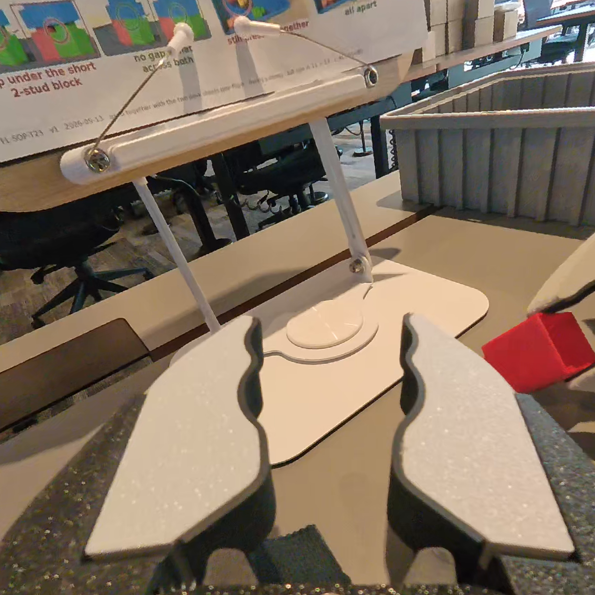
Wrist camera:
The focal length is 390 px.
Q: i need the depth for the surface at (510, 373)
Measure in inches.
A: 7.5 inches.
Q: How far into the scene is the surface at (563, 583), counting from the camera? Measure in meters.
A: 0.047 meters.
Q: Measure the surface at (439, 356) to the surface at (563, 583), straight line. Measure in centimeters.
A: 5.8 centimeters.
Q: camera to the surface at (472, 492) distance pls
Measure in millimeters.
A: 62 millimeters.
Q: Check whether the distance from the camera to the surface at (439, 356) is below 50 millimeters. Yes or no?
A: No.
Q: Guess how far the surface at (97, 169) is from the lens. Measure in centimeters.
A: 22.5 centimeters.
